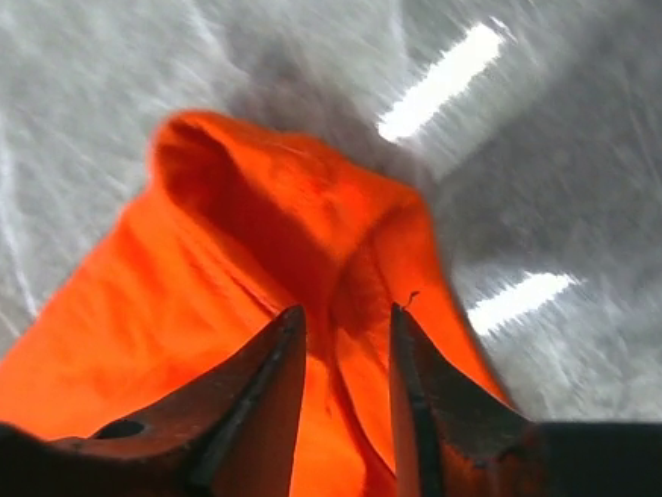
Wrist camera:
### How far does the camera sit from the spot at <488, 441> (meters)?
0.069 m

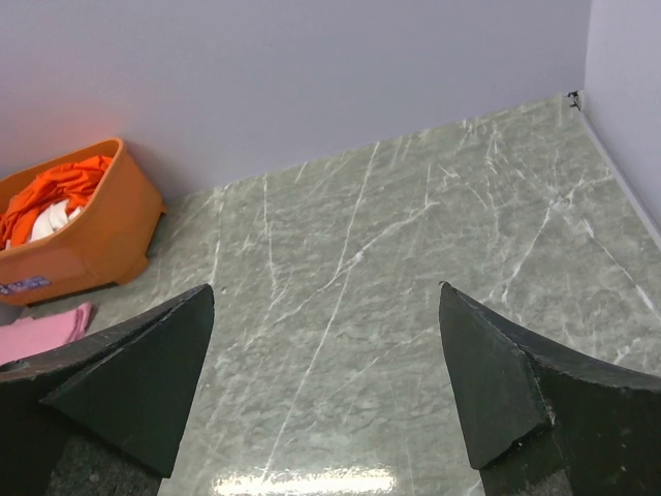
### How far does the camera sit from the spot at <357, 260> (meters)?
0.614 m

